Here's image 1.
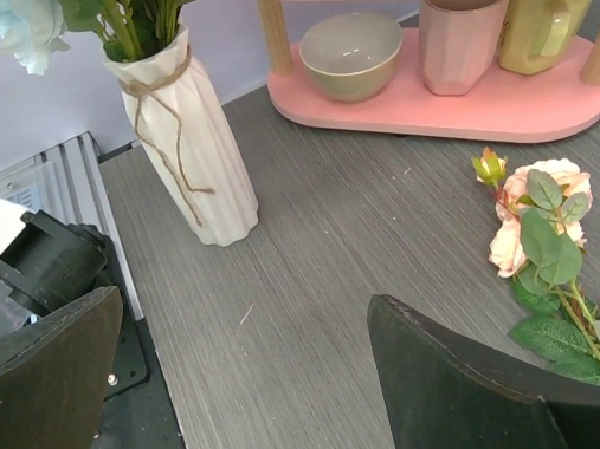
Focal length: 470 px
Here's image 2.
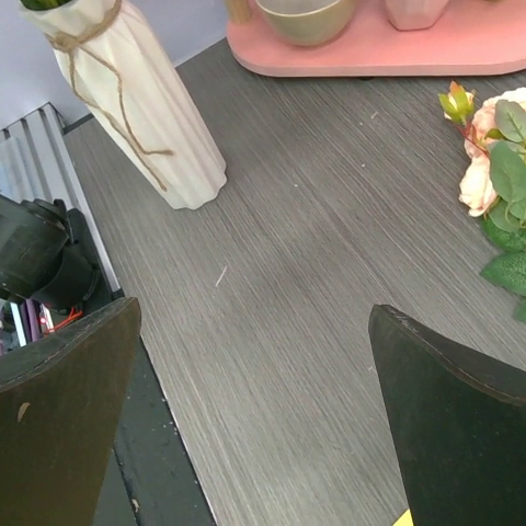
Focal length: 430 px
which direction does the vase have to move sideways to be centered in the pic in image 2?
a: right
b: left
a
